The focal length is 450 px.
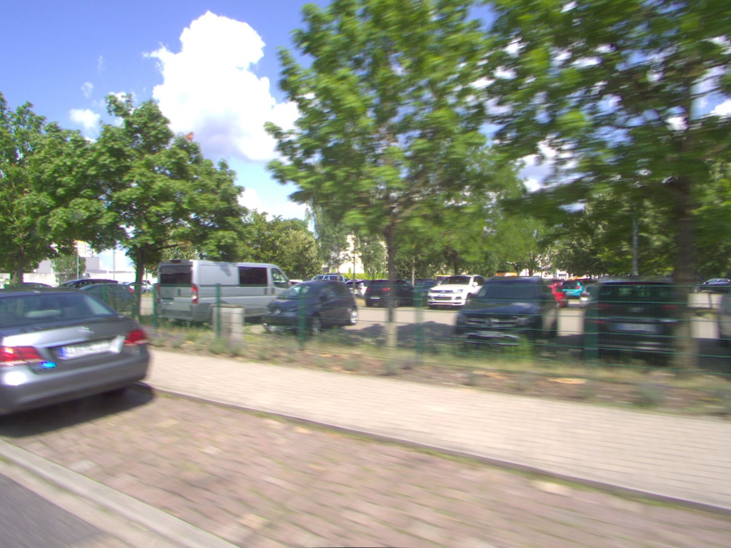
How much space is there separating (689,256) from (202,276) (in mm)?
12119

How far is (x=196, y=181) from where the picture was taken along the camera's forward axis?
14097 millimetres

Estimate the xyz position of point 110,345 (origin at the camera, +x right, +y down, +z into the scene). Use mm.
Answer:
(-2929, 794, 5055)

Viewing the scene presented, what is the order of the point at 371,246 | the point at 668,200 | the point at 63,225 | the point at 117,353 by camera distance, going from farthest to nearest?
the point at 371,246 → the point at 63,225 → the point at 668,200 → the point at 117,353

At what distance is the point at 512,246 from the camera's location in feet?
73.3

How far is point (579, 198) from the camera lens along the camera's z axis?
875 centimetres

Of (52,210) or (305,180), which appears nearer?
(305,180)

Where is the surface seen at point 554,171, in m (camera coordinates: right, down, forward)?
(3.82, -2.00, 9.20)

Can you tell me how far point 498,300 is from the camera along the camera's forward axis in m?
6.61

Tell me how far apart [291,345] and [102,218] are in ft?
25.5

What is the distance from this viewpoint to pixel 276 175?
8.25m

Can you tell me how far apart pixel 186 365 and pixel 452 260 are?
63.3 ft

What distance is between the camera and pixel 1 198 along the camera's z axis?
55.0ft

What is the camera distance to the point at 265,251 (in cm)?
3441

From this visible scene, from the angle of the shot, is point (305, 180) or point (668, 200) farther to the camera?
point (668, 200)

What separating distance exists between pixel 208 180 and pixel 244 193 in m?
2.11

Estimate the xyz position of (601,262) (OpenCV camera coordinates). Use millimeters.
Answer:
(19342, -877, 37247)

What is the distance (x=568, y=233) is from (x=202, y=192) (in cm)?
1233

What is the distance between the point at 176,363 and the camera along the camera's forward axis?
739 centimetres

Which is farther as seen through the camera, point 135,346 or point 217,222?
point 217,222

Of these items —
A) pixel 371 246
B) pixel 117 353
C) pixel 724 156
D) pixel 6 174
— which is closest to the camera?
pixel 117 353

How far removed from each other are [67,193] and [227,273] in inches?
205

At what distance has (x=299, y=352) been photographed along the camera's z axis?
8198 mm
